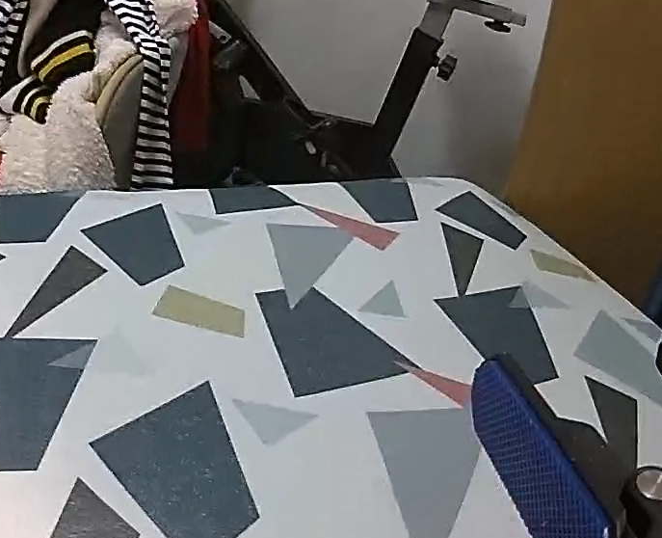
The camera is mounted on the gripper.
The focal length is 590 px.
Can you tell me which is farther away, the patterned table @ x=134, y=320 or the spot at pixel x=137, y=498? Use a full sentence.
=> Between the patterned table @ x=134, y=320 and the spot at pixel x=137, y=498, the object deeper in the scene is the patterned table @ x=134, y=320.
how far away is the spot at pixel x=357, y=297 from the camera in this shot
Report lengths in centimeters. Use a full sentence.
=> The distance between the lens and the spot at pixel x=357, y=297 is 59.7 centimeters.
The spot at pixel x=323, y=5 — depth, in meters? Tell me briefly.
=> The depth of the spot at pixel x=323, y=5 is 1.403 meters.
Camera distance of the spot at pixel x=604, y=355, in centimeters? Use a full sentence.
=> From where the picture was taken, the spot at pixel x=604, y=355 is about 57.0 centimeters away.
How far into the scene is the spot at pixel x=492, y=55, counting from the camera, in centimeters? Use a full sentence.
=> In this image, the depth of the spot at pixel x=492, y=55 is roughly 130.7 centimeters.
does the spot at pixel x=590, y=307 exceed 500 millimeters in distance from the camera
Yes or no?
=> Yes
